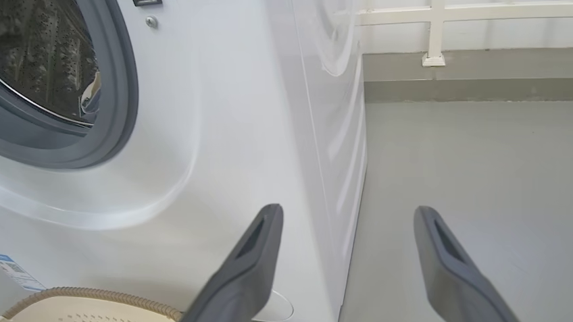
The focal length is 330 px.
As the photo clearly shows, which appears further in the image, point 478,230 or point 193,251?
point 478,230

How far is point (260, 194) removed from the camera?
31.1cm

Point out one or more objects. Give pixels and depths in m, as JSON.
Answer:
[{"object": "white railing", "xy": [547, 9], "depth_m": 0.780}, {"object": "small blue label", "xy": [7, 269], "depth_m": 0.582}]

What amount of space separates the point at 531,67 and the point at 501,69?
0.281ft

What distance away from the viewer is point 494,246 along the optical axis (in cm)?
51.0

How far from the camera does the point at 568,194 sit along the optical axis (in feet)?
1.840

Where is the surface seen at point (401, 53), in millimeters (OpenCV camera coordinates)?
(381, -357, 1052)

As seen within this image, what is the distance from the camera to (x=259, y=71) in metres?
0.234

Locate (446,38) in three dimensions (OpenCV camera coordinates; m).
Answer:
(0.523, -0.400, 1.006)

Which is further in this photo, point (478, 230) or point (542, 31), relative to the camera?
point (542, 31)

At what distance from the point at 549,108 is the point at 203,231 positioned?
0.947 metres

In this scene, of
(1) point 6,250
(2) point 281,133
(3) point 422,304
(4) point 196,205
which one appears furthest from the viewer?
(1) point 6,250

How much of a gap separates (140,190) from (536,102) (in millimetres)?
1001

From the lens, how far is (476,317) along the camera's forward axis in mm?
60

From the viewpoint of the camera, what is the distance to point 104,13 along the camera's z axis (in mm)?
261

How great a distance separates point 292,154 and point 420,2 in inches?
33.75

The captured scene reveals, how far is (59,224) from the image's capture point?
1.451ft

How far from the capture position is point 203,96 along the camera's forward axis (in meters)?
0.264
